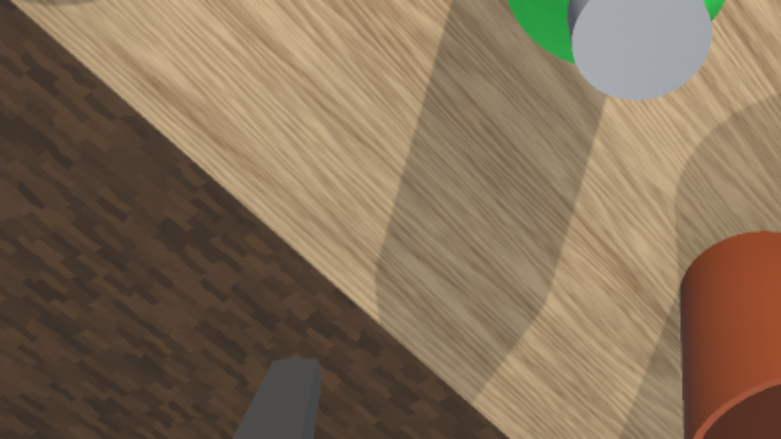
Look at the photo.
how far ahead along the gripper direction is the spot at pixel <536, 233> Roughly 228 mm.
